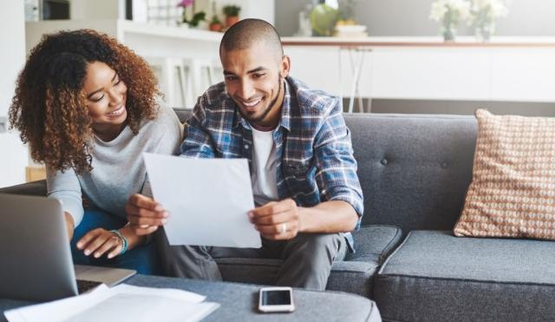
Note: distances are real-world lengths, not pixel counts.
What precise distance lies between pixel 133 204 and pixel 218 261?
416 millimetres

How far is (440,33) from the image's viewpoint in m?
6.14

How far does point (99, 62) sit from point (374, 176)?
960mm

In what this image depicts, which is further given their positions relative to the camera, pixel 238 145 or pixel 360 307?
pixel 238 145

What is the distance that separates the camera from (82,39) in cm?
192

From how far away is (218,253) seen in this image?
197cm

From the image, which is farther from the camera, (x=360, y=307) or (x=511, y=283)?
(x=511, y=283)

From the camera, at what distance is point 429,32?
6379 millimetres

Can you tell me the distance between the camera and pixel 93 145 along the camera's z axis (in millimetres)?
1995

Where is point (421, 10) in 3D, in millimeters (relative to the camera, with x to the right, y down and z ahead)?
(1292, -1351, 6367)

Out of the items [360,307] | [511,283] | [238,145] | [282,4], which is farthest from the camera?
[282,4]

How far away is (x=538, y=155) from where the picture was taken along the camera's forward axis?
2.12m

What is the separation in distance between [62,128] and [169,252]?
1.43ft

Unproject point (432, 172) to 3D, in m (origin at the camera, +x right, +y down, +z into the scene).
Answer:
(0.50, 0.04, 2.29)

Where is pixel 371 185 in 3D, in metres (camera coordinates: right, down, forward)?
(0.31, 0.08, 2.32)

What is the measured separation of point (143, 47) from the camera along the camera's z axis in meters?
5.01

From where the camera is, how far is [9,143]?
361 centimetres

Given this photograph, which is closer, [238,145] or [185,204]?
[185,204]

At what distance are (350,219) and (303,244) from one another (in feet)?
0.44

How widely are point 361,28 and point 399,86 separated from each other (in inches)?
25.0

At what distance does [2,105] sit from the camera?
3496 mm

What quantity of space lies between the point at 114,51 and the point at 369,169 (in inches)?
35.7

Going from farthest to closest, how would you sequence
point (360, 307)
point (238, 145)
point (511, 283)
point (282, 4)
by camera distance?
1. point (282, 4)
2. point (238, 145)
3. point (511, 283)
4. point (360, 307)
